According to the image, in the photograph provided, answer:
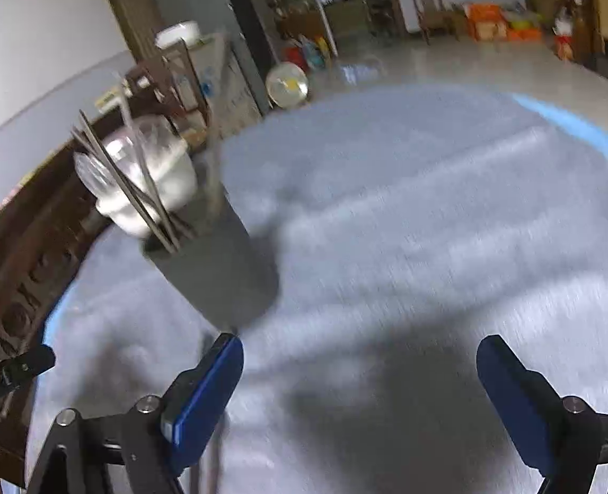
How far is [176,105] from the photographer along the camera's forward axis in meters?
1.435

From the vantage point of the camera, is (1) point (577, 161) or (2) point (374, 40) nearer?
(1) point (577, 161)

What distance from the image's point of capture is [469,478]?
13.0 centimetres

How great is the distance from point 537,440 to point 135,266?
19.28 inches

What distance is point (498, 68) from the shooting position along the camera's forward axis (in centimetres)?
205.7

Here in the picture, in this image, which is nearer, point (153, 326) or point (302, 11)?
point (153, 326)

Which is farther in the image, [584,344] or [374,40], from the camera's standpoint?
[374,40]

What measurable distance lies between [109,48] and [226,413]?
97.81 inches

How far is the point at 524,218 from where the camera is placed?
236 millimetres

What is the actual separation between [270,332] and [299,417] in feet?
0.262

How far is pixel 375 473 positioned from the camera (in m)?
0.155

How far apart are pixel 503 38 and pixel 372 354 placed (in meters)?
4.119

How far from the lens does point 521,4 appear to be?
8.715 ft

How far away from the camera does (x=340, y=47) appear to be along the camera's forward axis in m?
4.108

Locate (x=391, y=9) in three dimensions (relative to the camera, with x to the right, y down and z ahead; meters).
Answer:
(1.080, -3.348, 3.538)

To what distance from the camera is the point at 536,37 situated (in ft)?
8.087

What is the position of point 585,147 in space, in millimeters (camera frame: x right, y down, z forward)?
(308, -114, 248)
